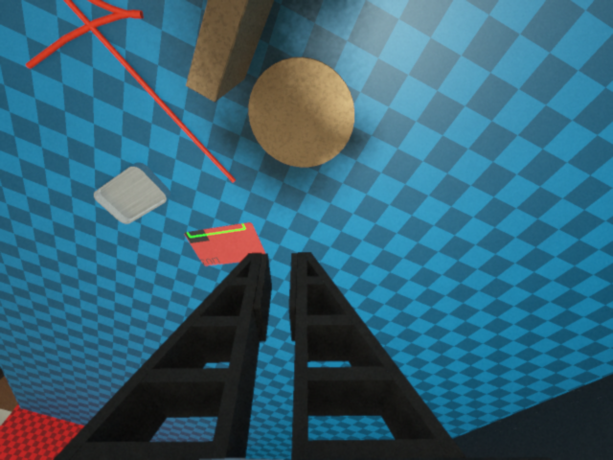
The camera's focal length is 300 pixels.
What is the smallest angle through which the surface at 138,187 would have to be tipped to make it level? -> 0°
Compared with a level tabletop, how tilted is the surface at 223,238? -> 0°
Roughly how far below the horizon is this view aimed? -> 52°
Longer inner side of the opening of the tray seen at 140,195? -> 7.3cm
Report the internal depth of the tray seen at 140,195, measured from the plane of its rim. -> 0.8cm
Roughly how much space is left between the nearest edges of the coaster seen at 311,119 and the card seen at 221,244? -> 8.4cm
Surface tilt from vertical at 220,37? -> 90°
